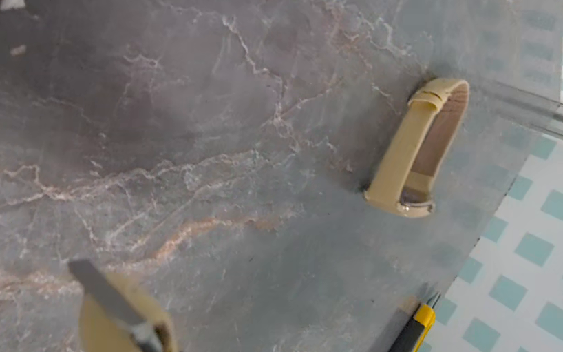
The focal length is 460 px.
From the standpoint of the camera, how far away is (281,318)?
0.297 metres

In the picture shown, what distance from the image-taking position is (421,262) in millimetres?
485

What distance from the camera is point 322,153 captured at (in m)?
0.247

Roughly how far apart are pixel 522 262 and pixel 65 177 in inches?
26.87

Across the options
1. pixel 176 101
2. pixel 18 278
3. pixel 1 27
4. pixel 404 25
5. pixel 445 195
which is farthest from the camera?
pixel 445 195

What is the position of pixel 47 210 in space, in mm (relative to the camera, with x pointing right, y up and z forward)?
(-69, -10, 127)

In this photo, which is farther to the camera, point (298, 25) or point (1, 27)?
point (298, 25)

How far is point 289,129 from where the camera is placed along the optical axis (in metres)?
0.213

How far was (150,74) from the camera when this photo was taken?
0.445 feet

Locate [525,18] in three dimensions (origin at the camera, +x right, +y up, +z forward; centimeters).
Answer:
(17.5, 11.4, 40.6)

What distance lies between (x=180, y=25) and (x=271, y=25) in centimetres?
4.4

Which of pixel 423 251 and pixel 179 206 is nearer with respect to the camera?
pixel 179 206

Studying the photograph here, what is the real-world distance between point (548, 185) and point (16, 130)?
72.9cm

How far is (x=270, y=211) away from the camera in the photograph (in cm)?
23.2

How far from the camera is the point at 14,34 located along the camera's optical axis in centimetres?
9.6

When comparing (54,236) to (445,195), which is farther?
(445,195)

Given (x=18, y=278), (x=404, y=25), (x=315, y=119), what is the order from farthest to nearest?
(x=404, y=25) → (x=315, y=119) → (x=18, y=278)

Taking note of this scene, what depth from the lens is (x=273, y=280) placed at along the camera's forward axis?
26.7 cm

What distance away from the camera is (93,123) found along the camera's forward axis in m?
0.126

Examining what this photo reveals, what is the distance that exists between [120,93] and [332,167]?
15.1cm

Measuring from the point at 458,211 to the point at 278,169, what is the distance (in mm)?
328

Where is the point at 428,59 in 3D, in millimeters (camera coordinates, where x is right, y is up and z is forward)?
(80, 65, 298)
